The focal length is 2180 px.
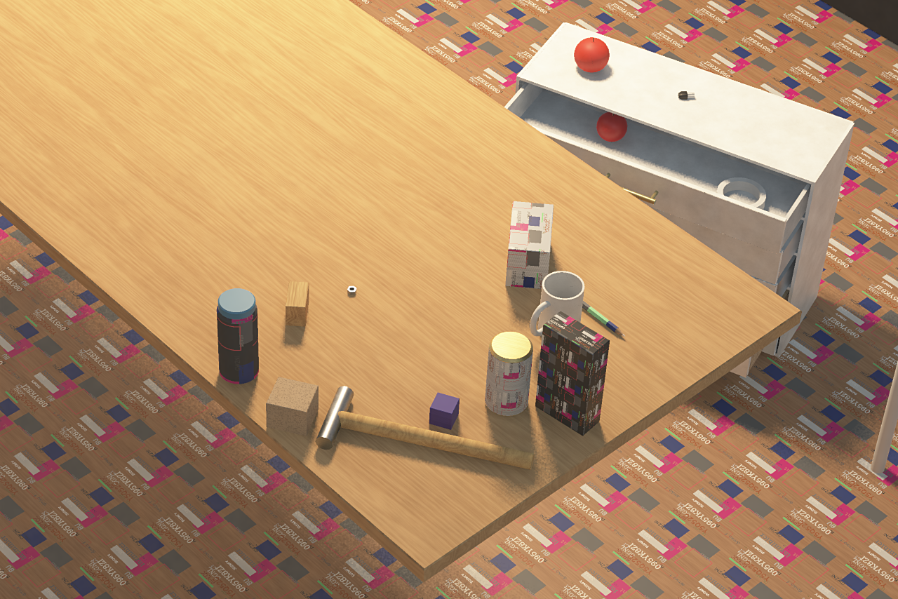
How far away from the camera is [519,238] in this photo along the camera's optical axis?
3.478m

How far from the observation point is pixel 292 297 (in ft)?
11.196

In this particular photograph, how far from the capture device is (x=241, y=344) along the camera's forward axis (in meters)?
3.263

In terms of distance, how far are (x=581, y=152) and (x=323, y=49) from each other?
0.690 m

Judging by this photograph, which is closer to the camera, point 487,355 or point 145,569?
point 487,355

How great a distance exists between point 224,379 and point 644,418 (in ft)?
2.108

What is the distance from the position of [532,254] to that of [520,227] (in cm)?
5.9

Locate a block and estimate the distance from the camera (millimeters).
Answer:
(297, 304), 3402 millimeters

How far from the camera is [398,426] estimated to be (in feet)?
10.640

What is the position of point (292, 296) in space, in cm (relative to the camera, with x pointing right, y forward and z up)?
(-24.6, 341.5, 0.5)

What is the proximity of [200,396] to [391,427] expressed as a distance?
4.403ft

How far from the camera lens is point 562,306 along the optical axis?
11.047 ft

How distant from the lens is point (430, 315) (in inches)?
136.09

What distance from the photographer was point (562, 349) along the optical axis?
3202 millimetres

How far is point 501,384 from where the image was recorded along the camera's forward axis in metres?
3.253

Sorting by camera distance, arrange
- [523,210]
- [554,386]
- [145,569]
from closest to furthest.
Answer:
[554,386] → [523,210] → [145,569]

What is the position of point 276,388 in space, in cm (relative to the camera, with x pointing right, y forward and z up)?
(-25.8, 325.2, -13.2)

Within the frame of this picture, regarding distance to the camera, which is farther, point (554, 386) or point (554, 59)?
point (554, 59)
